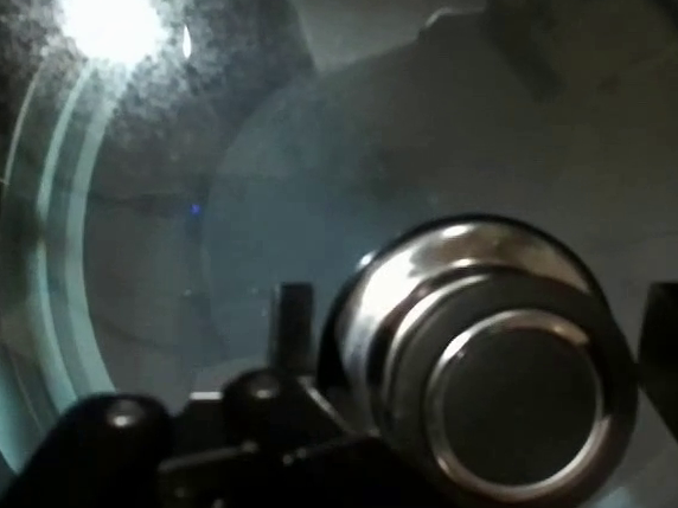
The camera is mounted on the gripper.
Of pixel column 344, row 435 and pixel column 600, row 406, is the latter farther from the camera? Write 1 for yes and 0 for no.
1
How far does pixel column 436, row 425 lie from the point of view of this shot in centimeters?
Approx. 15 centimeters
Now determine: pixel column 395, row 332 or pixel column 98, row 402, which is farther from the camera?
Pixel column 395, row 332
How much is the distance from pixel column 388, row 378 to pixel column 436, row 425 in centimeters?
Approx. 1 centimeter
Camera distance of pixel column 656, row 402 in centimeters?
Approx. 16 centimeters
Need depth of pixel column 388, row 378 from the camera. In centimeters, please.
Approx. 15 centimeters
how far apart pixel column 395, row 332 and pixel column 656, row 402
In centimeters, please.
Approx. 5 centimeters
